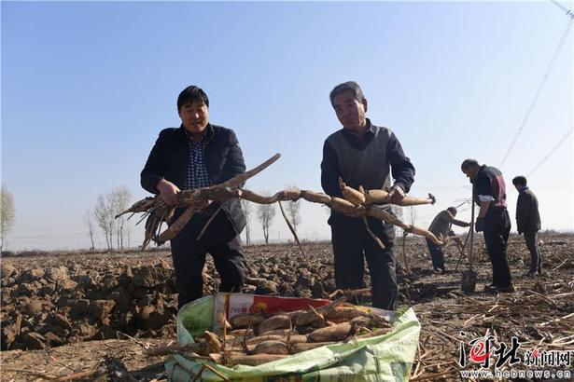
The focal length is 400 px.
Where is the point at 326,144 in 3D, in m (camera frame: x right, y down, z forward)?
(0.34, -0.40, 3.53)

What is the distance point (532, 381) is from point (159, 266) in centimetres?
449

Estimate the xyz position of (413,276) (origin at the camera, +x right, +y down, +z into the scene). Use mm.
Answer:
(2558, 1734, 8188)

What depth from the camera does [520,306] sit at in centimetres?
437

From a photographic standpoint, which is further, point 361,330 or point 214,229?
point 214,229

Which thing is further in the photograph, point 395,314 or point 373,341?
point 395,314

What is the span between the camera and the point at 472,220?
5.60 metres

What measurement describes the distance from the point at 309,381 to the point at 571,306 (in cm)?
398

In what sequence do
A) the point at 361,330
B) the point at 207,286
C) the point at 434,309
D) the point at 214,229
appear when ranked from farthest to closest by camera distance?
the point at 207,286 → the point at 434,309 → the point at 214,229 → the point at 361,330

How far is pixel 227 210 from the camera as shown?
3025mm

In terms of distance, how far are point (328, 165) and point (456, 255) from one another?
11.6 meters

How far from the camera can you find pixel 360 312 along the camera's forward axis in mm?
2537

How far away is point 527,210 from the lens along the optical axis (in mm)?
7691

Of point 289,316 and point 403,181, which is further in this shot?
point 403,181

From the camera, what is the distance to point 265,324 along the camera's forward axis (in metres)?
2.48

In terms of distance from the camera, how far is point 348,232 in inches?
132

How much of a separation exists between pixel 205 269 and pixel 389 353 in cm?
505

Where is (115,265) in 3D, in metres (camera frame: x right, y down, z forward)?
(-4.57, 1.98, 10.74)

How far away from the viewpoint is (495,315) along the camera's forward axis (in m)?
4.00

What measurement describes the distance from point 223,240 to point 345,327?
120cm

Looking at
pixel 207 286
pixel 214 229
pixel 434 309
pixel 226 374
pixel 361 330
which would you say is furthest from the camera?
pixel 207 286

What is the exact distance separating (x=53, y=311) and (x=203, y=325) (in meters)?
2.76

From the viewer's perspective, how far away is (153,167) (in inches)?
120
